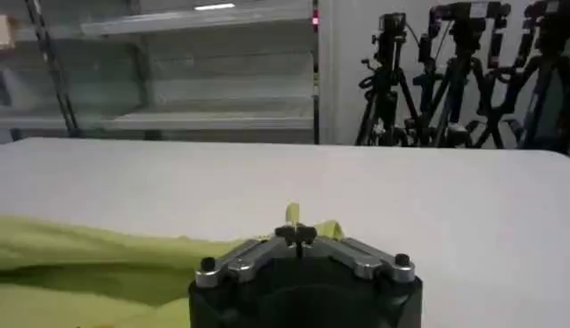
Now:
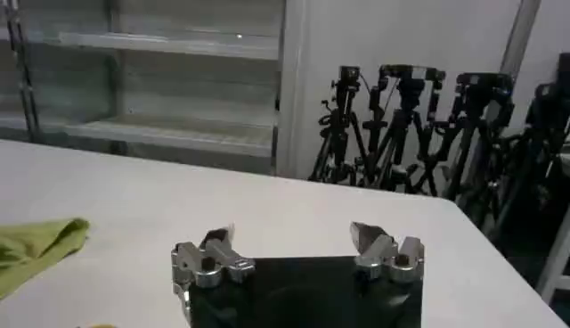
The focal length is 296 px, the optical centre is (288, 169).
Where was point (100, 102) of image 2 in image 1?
[130, 94]
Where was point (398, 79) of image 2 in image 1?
[451, 23]
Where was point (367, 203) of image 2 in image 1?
[449, 167]
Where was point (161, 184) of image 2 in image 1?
[204, 168]
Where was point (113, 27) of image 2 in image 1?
[133, 8]
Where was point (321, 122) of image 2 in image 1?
[362, 85]
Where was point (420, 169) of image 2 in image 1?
[481, 126]
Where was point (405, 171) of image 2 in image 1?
[464, 129]
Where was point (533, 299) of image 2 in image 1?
out of view
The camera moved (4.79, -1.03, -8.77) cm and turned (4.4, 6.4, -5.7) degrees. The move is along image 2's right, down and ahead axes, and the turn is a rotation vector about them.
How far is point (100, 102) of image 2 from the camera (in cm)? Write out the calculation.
Match in image 1: (130, 94)
Lens distortion: small
With the camera's turn undone = (130, 94) rotated by (-4.4, -6.4, 5.7) degrees = (96, 96)
Shift in y = 96 − 102 = -6 px, too small to triangulate
Depth by eye ≈ 145.0 cm
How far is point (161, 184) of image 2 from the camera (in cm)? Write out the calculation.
Match in image 1: (204, 168)
Lens distortion: small
With the camera's turn undone = (204, 168) rotated by (-4.4, -6.4, 5.7) degrees = (166, 181)
Shift in x = 166 − 161 = 5 px, too small to triangulate
Depth by eye ≈ 60.1 cm
